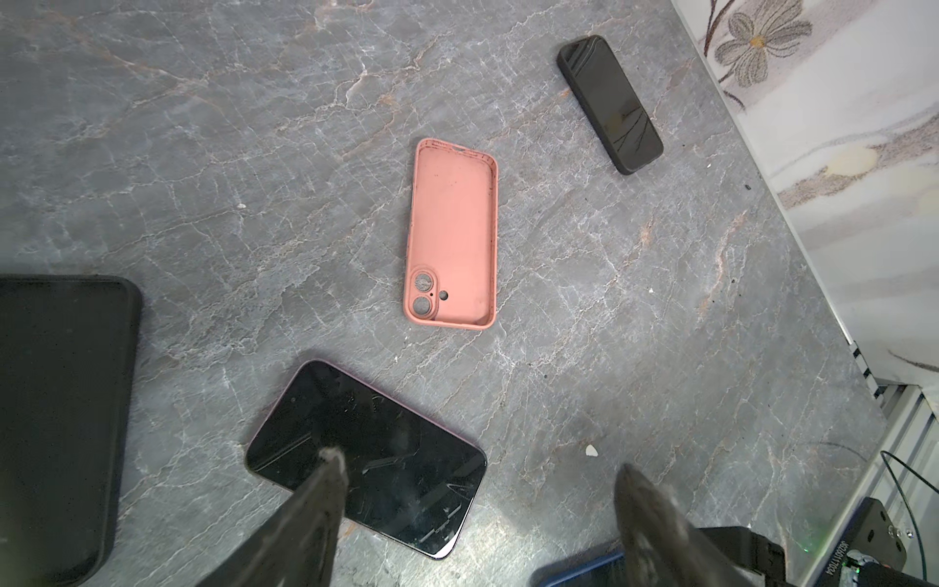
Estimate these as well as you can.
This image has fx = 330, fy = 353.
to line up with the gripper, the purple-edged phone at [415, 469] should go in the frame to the right.
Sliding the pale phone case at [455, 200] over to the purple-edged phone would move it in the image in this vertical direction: down.
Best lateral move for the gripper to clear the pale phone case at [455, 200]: right.
